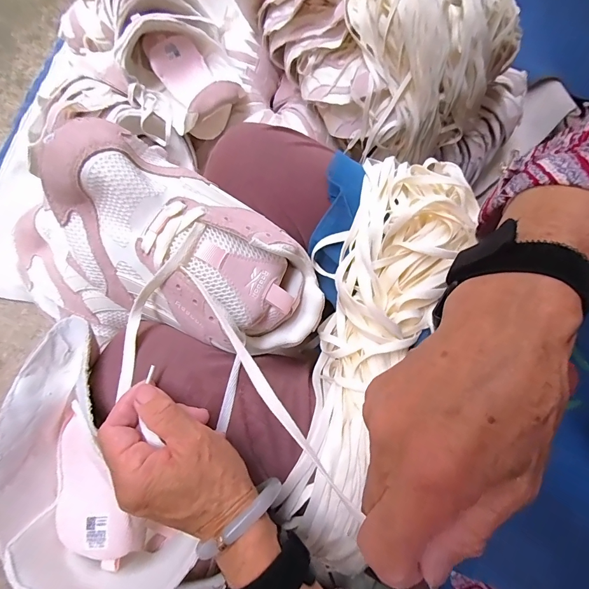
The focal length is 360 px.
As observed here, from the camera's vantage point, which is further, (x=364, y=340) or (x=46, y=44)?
(x=46, y=44)

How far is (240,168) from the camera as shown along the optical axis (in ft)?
1.059

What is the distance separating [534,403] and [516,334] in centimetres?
2.8

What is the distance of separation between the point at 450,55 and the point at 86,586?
0.731 metres

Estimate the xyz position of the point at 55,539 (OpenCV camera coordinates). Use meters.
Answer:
(-0.198, 0.203, 0.296)

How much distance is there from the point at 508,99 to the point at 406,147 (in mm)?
324

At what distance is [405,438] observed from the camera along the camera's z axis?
137mm

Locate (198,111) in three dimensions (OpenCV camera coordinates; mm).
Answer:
(-164, -311, 608)

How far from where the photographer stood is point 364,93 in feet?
1.865

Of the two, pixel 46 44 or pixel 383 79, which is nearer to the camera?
pixel 383 79

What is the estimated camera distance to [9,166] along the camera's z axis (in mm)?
779

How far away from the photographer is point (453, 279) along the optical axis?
196 mm

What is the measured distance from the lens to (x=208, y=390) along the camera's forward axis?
271 mm

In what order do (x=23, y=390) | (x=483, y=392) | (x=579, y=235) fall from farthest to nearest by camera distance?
(x=23, y=390)
(x=579, y=235)
(x=483, y=392)

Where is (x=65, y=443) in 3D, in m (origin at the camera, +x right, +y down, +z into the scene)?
(-0.202, 0.131, 0.315)

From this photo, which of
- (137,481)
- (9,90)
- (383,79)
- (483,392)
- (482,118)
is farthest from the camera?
(9,90)

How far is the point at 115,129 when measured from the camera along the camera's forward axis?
26.5 cm

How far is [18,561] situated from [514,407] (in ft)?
1.184

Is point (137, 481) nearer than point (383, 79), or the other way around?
point (137, 481)

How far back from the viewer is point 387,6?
0.507 m

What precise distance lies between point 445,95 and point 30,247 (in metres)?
0.608

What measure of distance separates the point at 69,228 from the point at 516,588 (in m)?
0.373

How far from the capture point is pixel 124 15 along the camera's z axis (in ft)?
1.927
